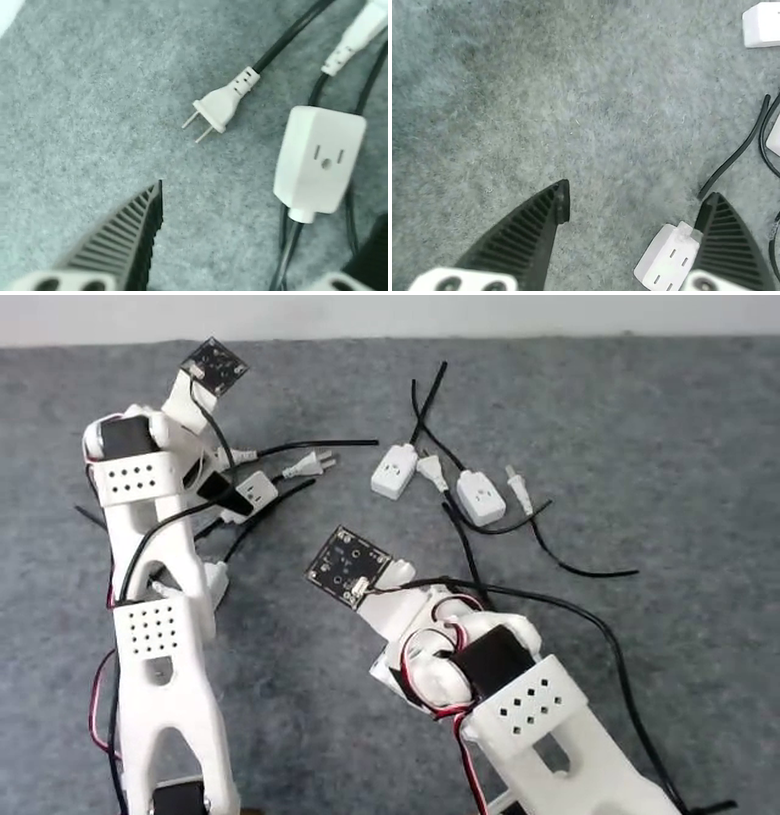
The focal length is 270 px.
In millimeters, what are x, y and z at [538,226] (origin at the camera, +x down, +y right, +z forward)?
(29, -19, 98)

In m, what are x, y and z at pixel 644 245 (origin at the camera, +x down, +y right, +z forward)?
(0.080, 0.042, 0.220)

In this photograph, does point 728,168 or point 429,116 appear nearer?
point 429,116

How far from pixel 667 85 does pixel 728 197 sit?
0.352ft

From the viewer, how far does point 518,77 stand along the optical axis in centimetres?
20.0

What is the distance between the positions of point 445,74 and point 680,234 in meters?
0.208

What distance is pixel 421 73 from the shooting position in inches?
7.48

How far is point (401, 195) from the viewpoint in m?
0.190

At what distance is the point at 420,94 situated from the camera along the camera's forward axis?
19.0 centimetres

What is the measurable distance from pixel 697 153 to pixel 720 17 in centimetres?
11.4

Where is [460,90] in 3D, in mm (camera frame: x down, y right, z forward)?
(-39, -93, 194)

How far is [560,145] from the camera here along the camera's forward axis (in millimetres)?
207

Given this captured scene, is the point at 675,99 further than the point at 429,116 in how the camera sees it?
Yes

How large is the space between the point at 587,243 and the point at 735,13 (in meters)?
0.224

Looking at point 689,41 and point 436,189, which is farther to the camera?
point 689,41

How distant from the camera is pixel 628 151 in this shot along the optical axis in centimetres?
21.6

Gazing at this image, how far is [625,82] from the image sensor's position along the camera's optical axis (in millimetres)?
214

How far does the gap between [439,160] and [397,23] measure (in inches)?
3.86

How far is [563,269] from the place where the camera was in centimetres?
21.1

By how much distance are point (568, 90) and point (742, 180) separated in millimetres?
164

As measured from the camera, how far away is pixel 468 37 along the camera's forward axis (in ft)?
0.637
